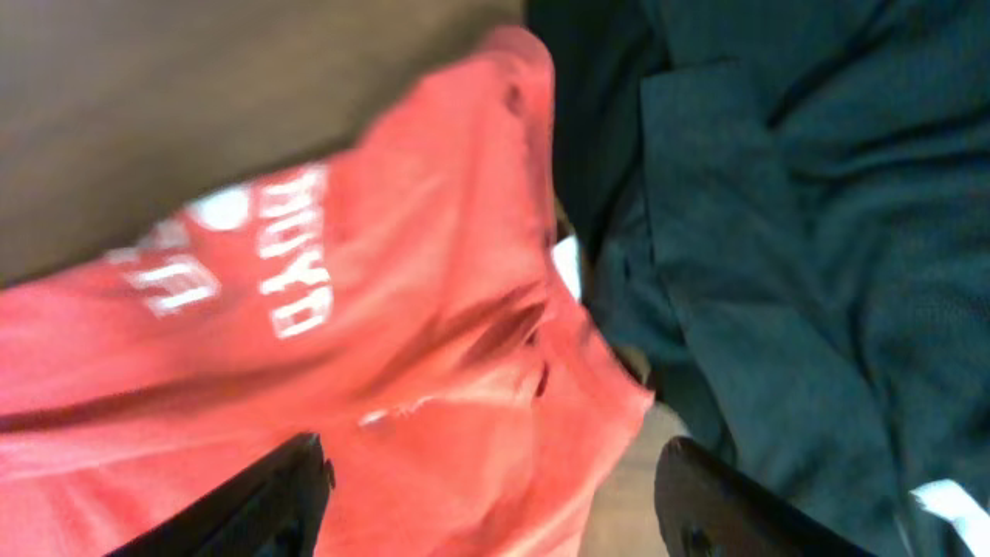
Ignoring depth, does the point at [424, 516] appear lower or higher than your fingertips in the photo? In the photo, the point at [424, 516] appears lower than the fingertips.
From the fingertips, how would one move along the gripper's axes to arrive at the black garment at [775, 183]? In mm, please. It needs 121 millimetres to the right, 19 millimetres up and 140 millimetres forward.
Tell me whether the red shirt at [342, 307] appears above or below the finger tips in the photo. In the photo, the red shirt at [342, 307] is above the finger tips.
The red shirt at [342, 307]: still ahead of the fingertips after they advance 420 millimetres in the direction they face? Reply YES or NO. NO
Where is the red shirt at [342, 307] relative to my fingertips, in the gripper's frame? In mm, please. The fingertips will meet the red shirt at [342, 307] after a gripper-frame move of 83 millimetres to the left, 59 millimetres down and 173 millimetres forward.
